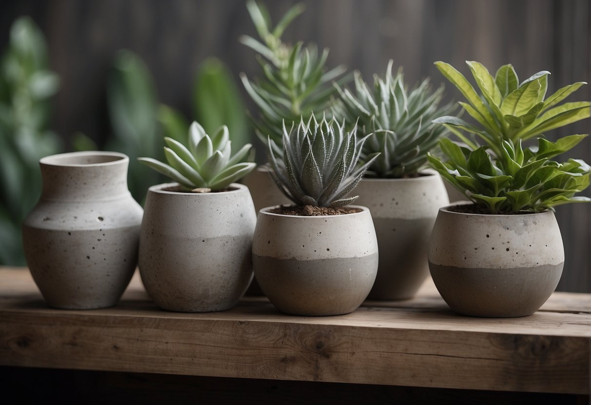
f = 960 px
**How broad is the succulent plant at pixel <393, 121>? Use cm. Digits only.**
11.3

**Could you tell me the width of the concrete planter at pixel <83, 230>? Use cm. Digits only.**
10.9

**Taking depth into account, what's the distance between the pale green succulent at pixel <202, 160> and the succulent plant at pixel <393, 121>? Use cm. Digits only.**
18.6

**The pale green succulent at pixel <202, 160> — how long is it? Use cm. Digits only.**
11.1

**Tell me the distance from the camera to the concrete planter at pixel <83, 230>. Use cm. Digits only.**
88.7

